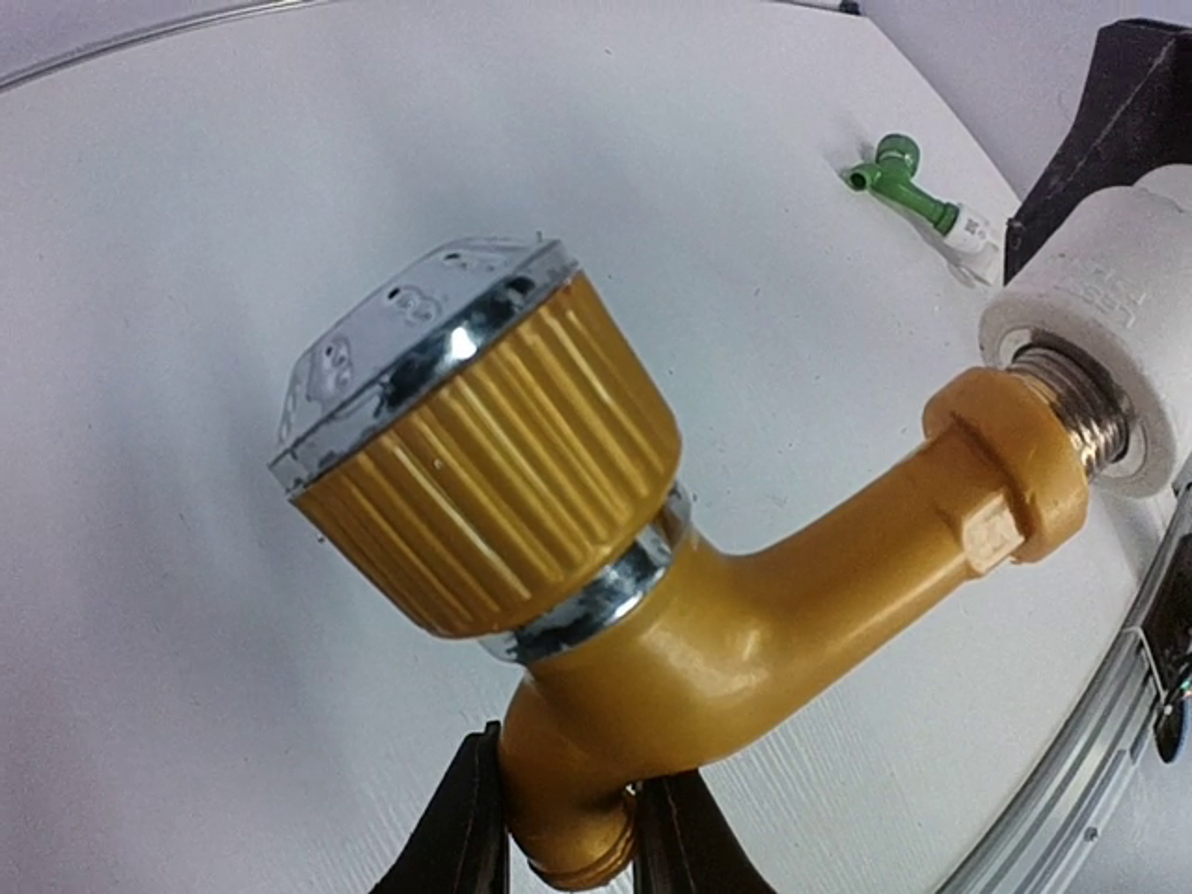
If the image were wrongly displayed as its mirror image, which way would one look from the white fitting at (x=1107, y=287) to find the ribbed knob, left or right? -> Right
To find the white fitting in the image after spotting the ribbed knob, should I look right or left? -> Right
